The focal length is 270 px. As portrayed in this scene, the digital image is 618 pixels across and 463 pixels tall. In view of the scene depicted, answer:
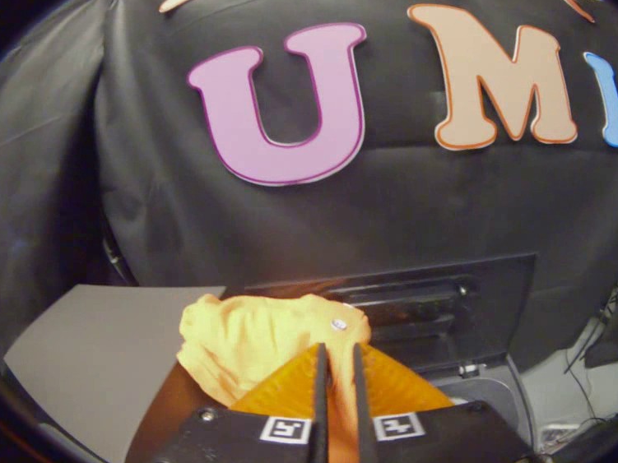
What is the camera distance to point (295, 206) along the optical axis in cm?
45.4

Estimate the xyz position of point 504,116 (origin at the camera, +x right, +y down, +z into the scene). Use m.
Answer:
(0.300, -0.216, 0.305)

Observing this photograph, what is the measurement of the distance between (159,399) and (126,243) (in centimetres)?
50.7

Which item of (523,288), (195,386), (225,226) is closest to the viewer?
(195,386)

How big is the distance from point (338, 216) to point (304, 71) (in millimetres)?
282

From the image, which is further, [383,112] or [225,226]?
[225,226]

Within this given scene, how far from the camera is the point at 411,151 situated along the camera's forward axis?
37.7 centimetres

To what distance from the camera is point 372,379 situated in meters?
0.098

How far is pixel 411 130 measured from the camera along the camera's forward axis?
0.361 metres

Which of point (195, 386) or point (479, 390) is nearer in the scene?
point (195, 386)

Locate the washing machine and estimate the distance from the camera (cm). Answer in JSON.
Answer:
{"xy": [493, 395], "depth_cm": 26.0}

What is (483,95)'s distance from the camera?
11.68 inches

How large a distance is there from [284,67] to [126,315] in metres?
0.450

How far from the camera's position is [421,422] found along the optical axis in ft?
0.184

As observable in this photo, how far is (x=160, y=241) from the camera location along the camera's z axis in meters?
0.519

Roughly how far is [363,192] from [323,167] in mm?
78

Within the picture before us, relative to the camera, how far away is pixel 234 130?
0.404 metres

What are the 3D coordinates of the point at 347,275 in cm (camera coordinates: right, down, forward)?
(3.9, 5.2, 27.2)
